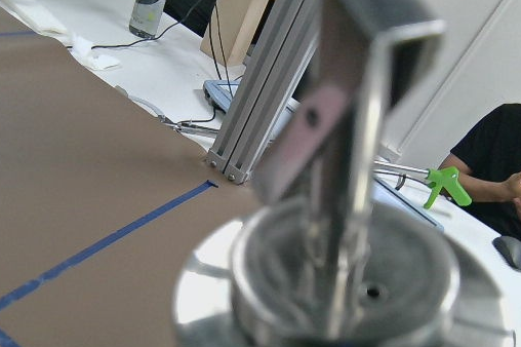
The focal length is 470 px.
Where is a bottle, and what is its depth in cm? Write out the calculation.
Position in the image: (146, 10)
Edges: (133, 8), (160, 15)
Apparent span = sqrt((160 - 133)^2 + (15 - 8)^2) = 28 px
Real span: about 6.6 cm
Depth = focal length * real span / apparent span = 470 * 6.6 / 28 = 110.8 cm
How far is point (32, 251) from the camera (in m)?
0.437
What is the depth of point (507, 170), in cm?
139.6
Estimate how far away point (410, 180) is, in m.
1.216
